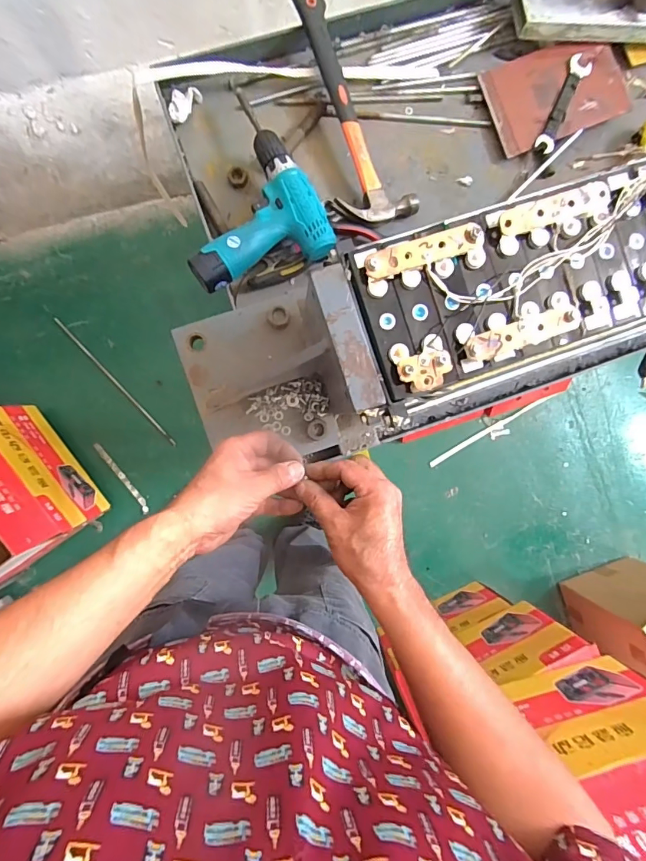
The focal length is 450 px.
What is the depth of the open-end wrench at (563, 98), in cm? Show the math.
Opposite edges: (583, 54), (541, 155)
Physical span parallel to the image plane ≈ 16.7 cm
Span in pixels = sqrt((583 - 541)^2 + (155 - 54)^2) = 109 px
Depth = focal length * physical span / span in pixels = 450 * 16.7 / 109 = 68.9 cm
